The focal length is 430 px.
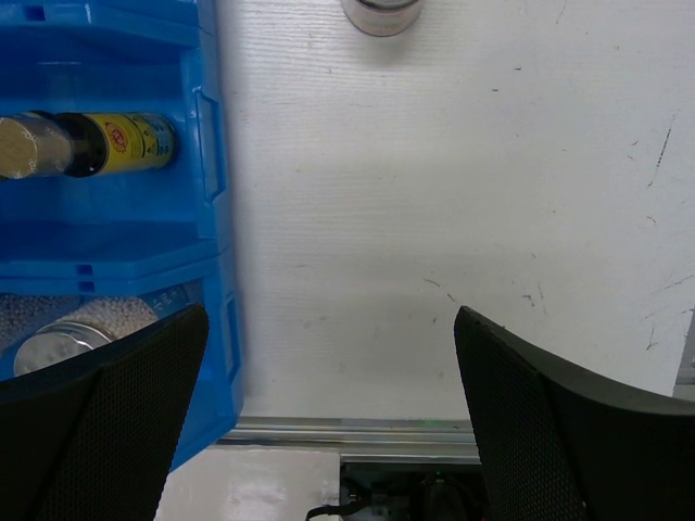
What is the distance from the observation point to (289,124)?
33.9cm

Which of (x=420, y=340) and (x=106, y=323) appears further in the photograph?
(x=420, y=340)

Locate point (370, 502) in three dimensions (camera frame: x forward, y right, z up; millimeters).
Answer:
(442, 24, -246)

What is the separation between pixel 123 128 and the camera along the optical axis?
0.869ft

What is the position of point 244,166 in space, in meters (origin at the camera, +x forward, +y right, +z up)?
(0.349, -0.085, 0.083)

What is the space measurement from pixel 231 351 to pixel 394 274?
0.505 ft

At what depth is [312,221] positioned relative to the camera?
14.23 inches

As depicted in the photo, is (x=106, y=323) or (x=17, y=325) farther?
(x=17, y=325)

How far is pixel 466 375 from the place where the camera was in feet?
0.44

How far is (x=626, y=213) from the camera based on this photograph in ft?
1.15

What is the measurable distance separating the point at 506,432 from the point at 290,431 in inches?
14.33

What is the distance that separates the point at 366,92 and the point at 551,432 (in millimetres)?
302

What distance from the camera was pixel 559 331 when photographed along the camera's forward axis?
0.38 meters

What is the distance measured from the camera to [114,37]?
24.3 cm

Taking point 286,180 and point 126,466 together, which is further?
point 286,180

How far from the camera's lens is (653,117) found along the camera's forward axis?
1.076ft

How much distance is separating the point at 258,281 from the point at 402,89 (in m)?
0.20
